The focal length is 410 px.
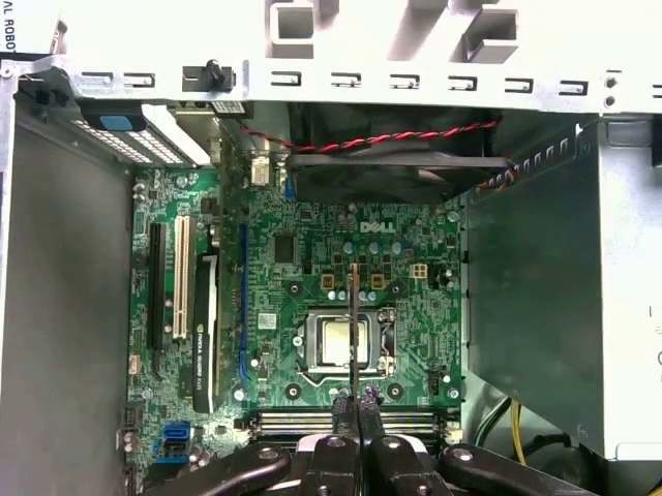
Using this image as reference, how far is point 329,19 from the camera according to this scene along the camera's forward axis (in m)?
0.322

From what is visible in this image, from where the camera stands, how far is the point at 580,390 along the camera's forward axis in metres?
0.179

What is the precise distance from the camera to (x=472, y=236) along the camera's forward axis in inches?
12.17

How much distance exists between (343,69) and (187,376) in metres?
0.239

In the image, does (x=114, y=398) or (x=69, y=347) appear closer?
(x=69, y=347)

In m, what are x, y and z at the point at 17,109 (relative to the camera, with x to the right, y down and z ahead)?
(-0.140, -0.065, 0.181)

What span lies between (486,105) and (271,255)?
0.190 metres

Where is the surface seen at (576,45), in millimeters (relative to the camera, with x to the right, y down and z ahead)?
(204, -172, 335)

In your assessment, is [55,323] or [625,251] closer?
[625,251]

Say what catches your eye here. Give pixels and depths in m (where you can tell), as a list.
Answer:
- processor (333, 341): 0.296 m
- grey power supply (538, 300): 0.216 m
- graphics card (206, 321): 0.230 m
- ram (353, 321)

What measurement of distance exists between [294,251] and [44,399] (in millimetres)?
171

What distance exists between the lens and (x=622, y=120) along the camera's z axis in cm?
16.8

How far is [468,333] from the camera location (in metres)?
0.312

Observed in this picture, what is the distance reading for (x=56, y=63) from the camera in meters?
0.147

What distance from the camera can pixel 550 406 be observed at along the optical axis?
0.202m

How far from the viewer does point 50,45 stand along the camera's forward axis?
0.286 metres

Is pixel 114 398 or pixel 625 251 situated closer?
pixel 625 251

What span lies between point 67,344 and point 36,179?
9.3cm
